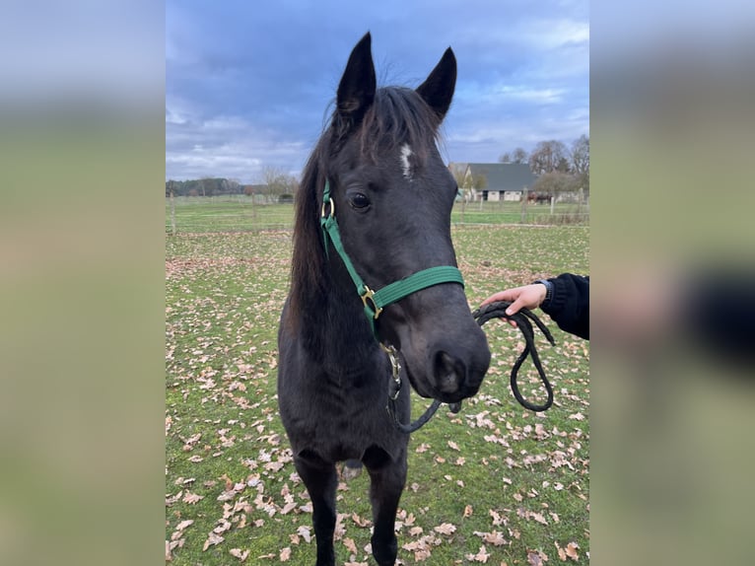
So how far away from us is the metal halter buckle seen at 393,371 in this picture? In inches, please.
About 38.7 in
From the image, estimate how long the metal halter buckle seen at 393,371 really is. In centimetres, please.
About 11.0 cm
